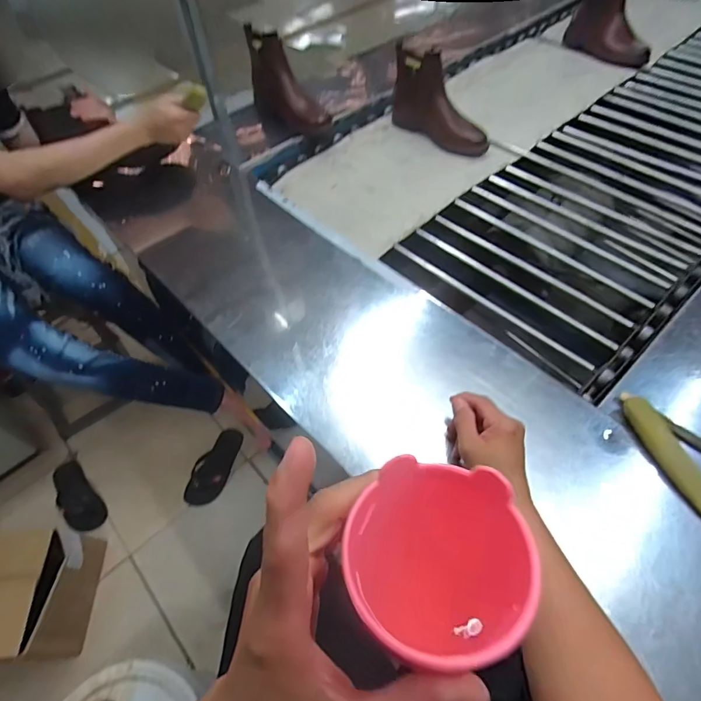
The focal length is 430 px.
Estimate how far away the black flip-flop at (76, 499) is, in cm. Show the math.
Edge pixels: (57, 466), (97, 528)
Real size: about 22.0 cm
Apparent size = sqrt((97 - 57)^2 + (528 - 466)^2) = 74 px
Distance from the camera = focal length * real size / apparent size = 430 * 22.0 / 74 = 127.8 cm
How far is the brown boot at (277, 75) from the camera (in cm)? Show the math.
Edge pixels: (245, 23), (318, 136)
Real size: about 31.4 cm
Apparent size = sqrt((318 - 245)^2 + (136 - 23)^2) = 135 px
Distance from the camera = focal length * real size / apparent size = 430 * 31.4 / 135 = 100.0 cm
